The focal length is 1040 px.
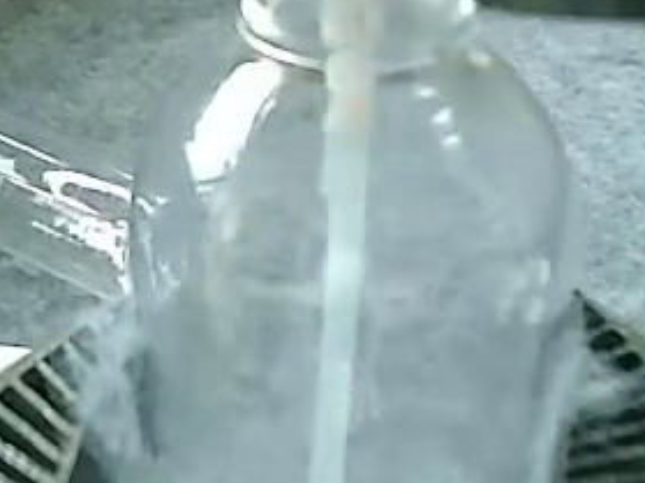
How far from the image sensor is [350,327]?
10.7 cm

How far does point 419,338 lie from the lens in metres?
0.109

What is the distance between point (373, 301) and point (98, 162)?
27.0cm

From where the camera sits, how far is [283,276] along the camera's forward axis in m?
0.105

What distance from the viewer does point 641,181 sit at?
382 mm

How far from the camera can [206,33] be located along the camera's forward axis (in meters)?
0.442

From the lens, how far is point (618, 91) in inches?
17.01

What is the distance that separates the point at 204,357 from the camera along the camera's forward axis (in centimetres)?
11.2

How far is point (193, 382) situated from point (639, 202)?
0.286 metres

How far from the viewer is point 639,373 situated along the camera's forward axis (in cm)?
11.2

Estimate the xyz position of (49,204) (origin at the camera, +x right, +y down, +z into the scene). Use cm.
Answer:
(-9.0, -1.2, 33.9)

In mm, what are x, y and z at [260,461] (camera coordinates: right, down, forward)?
(-7, 24, 116)

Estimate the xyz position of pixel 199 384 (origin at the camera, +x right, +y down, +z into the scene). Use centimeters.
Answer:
(-1.3, 1.6, 11.4)

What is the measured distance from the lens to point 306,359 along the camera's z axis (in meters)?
0.109

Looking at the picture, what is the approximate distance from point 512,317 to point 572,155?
28.9 cm
